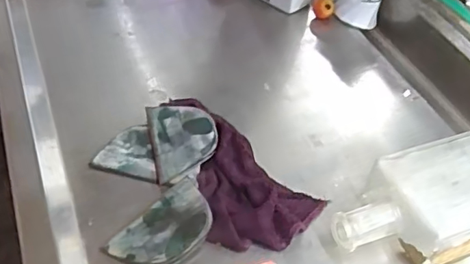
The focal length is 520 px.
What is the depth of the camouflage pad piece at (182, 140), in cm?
47.2
